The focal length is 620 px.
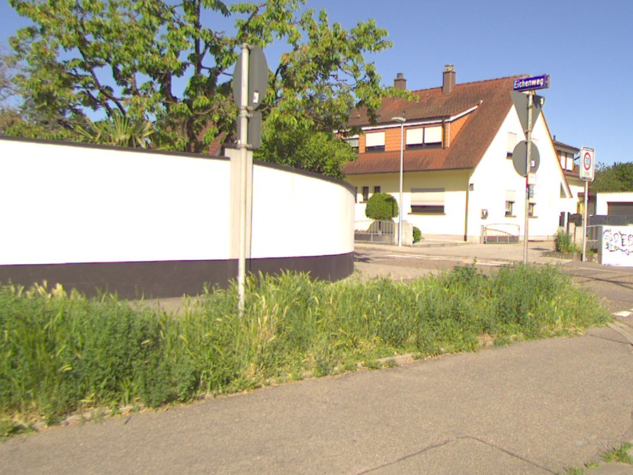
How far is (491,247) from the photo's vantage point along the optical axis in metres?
22.4

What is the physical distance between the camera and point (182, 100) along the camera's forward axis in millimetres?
10720

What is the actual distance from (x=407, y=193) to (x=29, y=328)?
25.8 meters

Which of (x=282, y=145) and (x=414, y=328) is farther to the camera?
(x=282, y=145)

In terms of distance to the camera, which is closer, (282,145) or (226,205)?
(226,205)

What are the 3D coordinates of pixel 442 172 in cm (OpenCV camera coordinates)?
(568, -284, 2765)

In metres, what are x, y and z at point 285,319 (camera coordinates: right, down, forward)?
(-0.28, 0.75, 5.98)

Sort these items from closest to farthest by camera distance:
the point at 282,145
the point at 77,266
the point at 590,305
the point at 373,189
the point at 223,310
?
the point at 223,310 → the point at 77,266 → the point at 590,305 → the point at 282,145 → the point at 373,189

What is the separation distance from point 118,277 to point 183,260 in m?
0.94

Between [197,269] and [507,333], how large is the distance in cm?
442

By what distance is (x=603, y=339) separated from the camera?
7.42 meters

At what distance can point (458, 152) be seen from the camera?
2661 centimetres

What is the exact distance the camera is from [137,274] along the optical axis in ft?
28.0

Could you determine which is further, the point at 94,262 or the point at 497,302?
the point at 94,262

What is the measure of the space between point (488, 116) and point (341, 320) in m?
23.4

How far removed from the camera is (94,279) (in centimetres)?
819

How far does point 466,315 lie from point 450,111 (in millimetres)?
21863

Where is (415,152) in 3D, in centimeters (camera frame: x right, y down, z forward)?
(462, -378, 2842)

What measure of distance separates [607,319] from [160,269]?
6.32 metres

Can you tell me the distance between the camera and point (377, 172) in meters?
30.2

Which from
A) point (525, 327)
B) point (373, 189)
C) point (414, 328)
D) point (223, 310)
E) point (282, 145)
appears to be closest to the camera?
point (223, 310)

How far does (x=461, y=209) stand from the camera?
88.5ft

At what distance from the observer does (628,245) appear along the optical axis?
18.9 meters
